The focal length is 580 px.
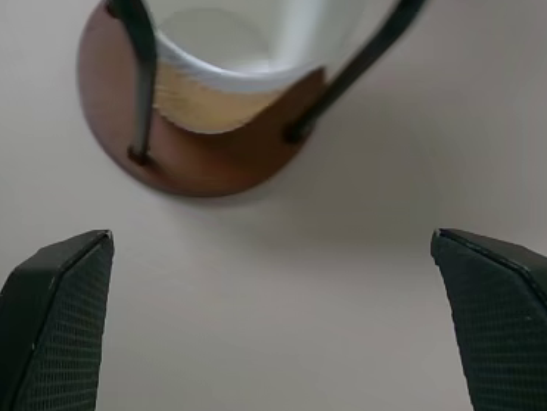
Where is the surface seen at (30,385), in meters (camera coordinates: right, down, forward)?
(-0.026, 0.019, 0.061)

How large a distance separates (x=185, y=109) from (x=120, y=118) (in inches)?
1.80

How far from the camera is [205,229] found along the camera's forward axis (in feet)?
0.792

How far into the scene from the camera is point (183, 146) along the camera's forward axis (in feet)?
0.783

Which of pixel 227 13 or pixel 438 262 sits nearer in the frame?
pixel 438 262

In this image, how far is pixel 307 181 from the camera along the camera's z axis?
25.2cm

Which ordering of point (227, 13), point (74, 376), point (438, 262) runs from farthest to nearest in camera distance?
point (227, 13) > point (438, 262) > point (74, 376)

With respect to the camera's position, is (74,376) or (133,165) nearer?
(74,376)

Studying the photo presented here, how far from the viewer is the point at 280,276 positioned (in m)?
0.245

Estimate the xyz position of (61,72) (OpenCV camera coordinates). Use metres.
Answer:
(-0.089, -0.056, 0.234)

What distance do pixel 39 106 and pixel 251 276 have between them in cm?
11.2

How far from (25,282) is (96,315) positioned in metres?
0.019

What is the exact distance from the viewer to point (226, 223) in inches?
9.59

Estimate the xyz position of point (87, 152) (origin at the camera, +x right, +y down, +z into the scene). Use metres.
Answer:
(-0.077, -0.022, 0.234)

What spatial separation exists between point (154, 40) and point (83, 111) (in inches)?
4.33

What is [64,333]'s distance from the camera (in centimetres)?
7.3

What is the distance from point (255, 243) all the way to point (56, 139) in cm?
9.3

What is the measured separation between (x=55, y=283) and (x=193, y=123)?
0.150 metres

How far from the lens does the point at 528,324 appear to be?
0.256ft

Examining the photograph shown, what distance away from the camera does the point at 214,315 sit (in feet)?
0.778

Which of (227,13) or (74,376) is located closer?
(74,376)

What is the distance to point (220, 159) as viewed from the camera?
0.792 ft

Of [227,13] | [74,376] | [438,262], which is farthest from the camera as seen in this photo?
[227,13]
